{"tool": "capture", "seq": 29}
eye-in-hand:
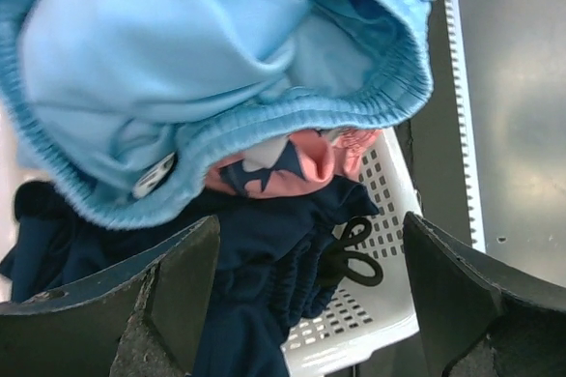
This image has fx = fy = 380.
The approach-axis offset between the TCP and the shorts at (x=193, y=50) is 6 centimeters.
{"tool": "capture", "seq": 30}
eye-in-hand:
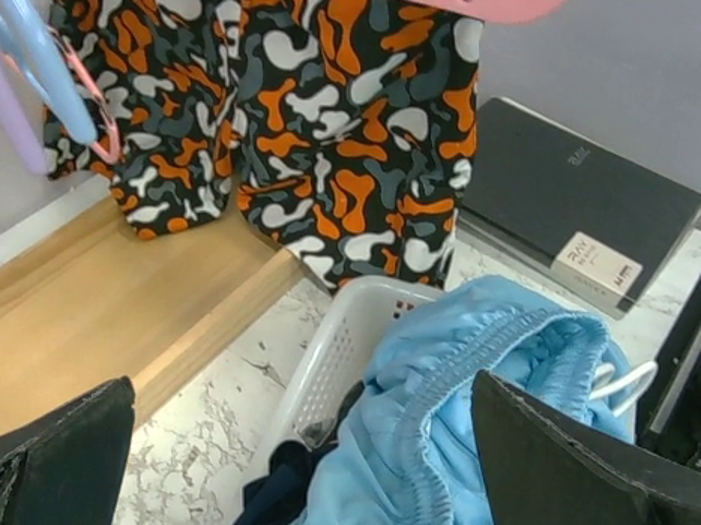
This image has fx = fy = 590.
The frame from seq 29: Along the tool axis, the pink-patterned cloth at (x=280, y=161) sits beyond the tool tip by 6 centimeters.
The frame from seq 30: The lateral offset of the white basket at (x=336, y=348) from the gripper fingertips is 3 centimeters right.
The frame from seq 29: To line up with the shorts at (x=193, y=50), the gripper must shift left.
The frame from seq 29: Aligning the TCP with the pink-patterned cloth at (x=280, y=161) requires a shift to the left.
